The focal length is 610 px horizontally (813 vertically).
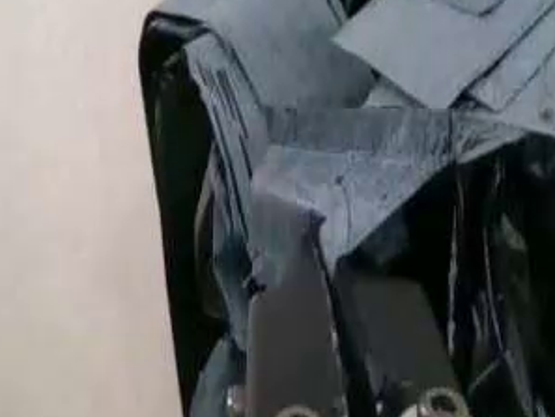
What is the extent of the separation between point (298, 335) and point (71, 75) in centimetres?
39.3

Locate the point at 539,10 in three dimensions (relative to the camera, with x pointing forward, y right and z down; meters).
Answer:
(0.151, 0.063, -0.036)

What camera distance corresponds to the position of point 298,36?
214 mm

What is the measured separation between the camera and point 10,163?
1.672 feet

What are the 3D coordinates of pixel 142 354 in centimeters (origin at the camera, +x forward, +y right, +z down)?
(48.4, -11.0, 8.8)

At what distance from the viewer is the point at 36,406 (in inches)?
22.22

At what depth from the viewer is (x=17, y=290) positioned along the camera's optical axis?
54.0cm

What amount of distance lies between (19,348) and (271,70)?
0.45 m

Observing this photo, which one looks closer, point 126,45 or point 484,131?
point 484,131

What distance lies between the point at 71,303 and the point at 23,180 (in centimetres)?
8.8

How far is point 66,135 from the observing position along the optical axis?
473 millimetres

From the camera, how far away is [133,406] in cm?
50.2

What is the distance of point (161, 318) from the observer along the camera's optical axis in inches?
18.40

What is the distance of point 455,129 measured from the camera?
138 millimetres

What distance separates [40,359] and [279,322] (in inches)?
19.47

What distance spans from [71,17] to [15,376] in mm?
277

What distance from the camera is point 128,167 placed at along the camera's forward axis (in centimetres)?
45.0

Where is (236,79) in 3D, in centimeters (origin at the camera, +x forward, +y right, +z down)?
(20.2, -1.4, -3.2)

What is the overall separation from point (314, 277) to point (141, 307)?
37.2cm
